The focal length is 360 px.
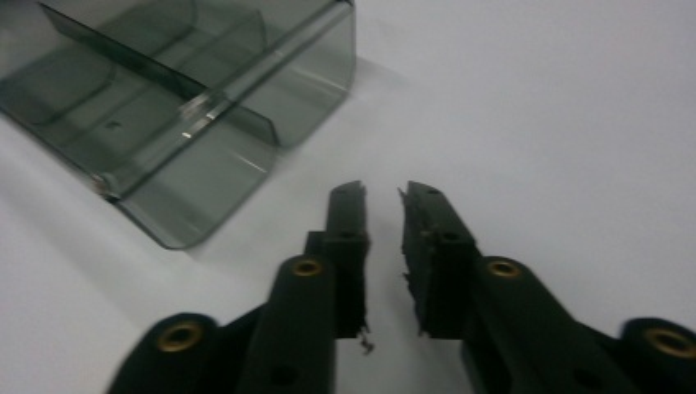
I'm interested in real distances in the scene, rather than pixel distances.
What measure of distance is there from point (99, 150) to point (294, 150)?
0.318ft

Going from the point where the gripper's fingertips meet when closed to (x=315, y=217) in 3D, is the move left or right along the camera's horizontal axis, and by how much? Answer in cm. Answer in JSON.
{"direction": "left", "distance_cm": 2.2}

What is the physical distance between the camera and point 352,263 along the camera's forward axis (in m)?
0.08

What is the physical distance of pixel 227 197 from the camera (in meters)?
0.15

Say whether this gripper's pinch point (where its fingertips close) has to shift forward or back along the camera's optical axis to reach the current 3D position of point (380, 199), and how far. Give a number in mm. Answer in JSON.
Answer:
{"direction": "forward", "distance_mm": 39}

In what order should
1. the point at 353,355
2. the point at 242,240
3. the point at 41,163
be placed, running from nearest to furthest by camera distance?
1. the point at 353,355
2. the point at 242,240
3. the point at 41,163

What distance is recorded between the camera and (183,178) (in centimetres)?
13.1

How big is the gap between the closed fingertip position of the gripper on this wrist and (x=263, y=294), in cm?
5.2

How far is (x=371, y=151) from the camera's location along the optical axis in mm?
167

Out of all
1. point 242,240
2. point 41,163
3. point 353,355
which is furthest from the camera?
point 41,163

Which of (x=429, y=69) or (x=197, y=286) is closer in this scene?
(x=197, y=286)

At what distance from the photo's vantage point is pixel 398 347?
0.12 m

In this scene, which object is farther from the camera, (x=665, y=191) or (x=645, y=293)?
(x=665, y=191)

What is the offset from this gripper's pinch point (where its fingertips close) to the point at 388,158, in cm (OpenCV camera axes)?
(1.0, -2.4, 5.2)

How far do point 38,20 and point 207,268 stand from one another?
202 mm

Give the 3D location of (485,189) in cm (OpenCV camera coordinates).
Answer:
(5.9, -0.3, 15.2)

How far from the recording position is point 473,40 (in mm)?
214

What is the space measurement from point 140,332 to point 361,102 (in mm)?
141

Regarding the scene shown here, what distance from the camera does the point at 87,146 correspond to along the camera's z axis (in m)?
0.18

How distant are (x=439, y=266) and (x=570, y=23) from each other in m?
0.22

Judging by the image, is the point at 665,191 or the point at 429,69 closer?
the point at 665,191

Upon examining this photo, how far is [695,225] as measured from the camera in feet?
0.45

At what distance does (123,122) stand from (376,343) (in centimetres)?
16.6

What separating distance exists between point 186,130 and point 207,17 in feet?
0.46

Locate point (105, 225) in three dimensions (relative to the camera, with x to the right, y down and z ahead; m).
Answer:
(-0.103, 0.012, 0.151)

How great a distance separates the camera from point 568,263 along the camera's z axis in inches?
5.19

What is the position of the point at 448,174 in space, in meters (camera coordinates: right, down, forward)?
(0.045, -0.010, 0.158)
